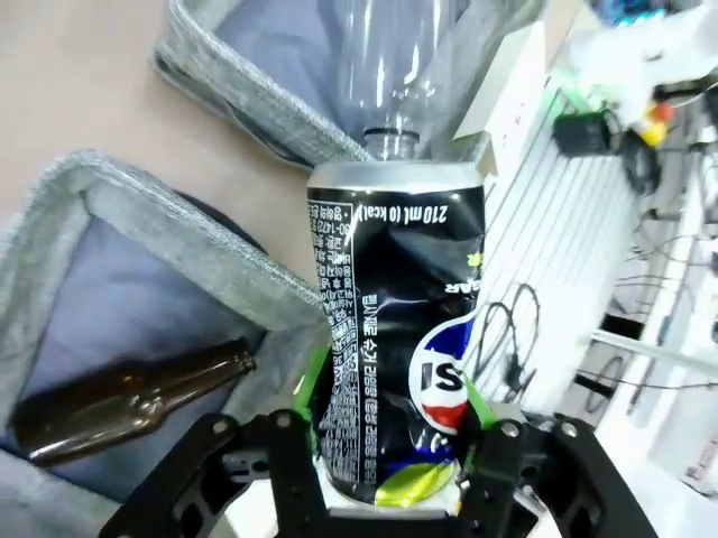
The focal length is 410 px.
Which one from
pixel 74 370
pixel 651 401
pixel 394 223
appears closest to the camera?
pixel 394 223

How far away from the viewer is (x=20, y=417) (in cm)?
20.3

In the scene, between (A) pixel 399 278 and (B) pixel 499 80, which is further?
(B) pixel 499 80

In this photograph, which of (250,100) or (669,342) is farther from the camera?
(669,342)

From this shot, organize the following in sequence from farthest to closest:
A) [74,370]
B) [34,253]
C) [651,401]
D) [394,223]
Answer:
[651,401] → [74,370] → [34,253] → [394,223]

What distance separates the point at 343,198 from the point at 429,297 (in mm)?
32

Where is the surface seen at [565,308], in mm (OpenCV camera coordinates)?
(375, 61, 669)

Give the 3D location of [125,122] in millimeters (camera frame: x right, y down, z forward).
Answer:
(-167, -109, 243)

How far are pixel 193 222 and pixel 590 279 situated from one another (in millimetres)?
728

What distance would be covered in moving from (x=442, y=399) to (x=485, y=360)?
0.523 metres

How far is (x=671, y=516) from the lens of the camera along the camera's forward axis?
0.648 m

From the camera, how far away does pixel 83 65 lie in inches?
8.66

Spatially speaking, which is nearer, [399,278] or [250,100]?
[399,278]

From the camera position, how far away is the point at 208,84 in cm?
20.6

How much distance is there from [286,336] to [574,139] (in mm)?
558

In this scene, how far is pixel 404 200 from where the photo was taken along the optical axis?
9.2 cm

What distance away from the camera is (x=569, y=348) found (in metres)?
0.691

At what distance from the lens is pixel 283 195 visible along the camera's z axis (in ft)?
0.986

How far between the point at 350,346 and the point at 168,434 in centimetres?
24.6

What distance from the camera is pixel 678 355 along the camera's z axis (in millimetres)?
551

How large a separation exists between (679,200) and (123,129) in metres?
0.932

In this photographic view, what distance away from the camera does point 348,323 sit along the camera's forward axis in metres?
0.107

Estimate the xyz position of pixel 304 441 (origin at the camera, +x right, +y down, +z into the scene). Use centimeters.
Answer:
(-1.4, 4.4, 10.0)
